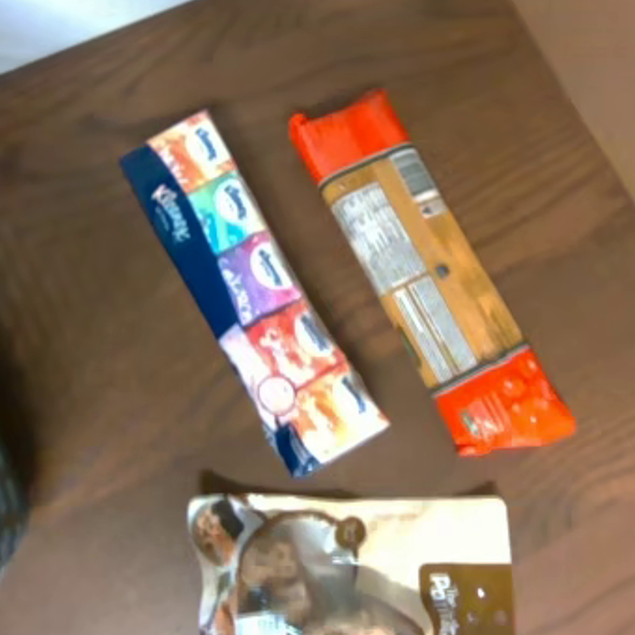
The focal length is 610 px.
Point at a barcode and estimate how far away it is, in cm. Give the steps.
Position in the image: (413, 172)
Endpoints: (402, 152), (424, 191)
Span in the image = sqrt((424 - 402)^2 + (191 - 152)^2) = 45 px
Physical span ≈ 3.6 cm
Depth = focal length * physical span / span in the image = 610 * 3.6 / 45 = 48.8 cm
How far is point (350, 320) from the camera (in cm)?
47.8
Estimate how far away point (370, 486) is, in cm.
45.2
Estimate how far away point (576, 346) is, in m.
0.483
